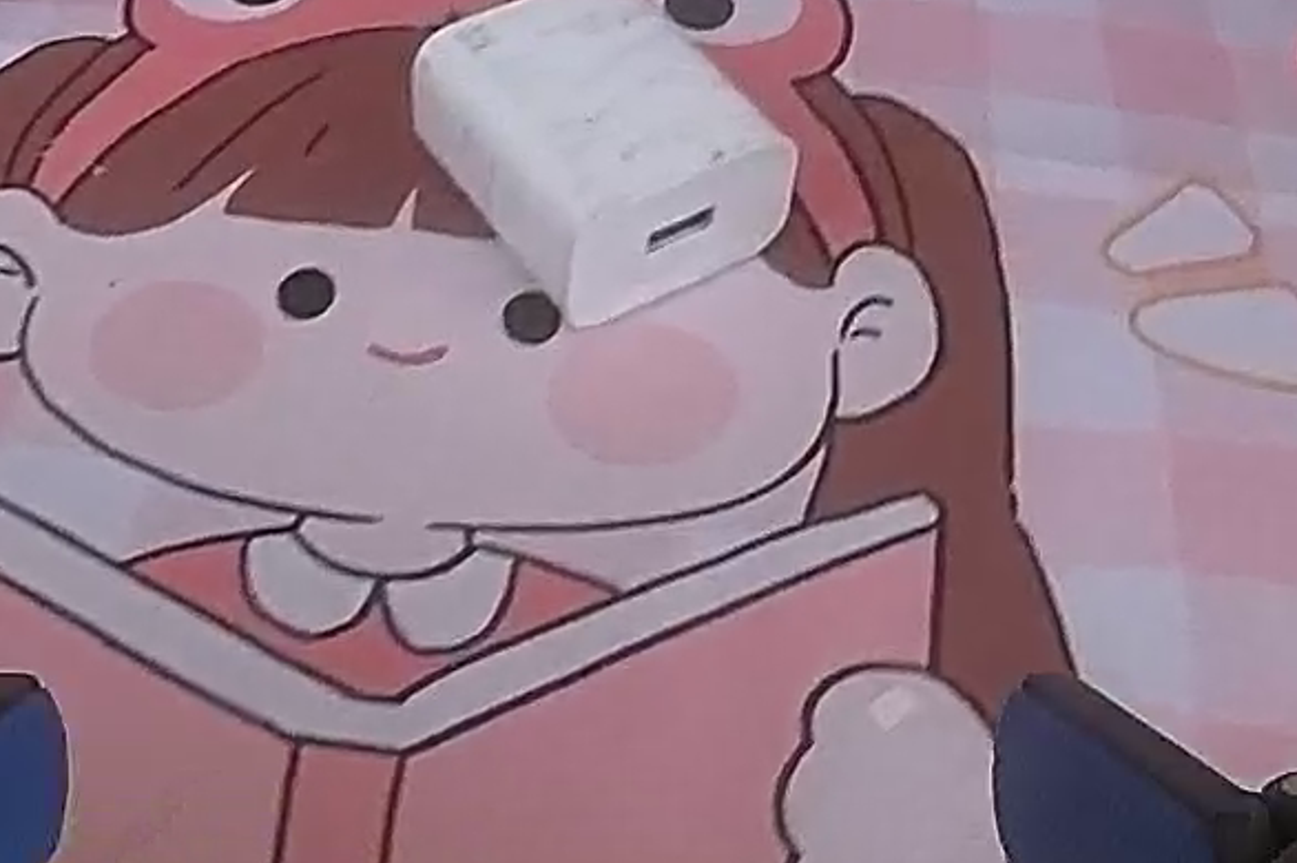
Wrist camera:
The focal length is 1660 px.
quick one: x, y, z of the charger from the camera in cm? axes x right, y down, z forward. (1.4, -2.6, 25.7)
